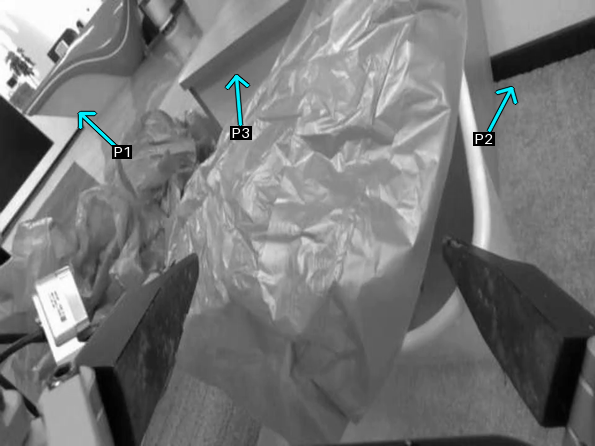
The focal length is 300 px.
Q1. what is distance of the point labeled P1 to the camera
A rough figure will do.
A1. 4.5 meters

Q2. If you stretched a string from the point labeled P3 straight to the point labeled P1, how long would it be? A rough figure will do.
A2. 5.3 meters

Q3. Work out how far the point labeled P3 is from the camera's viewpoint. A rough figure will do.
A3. 0.5 meters

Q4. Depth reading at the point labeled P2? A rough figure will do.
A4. 0.7 meters

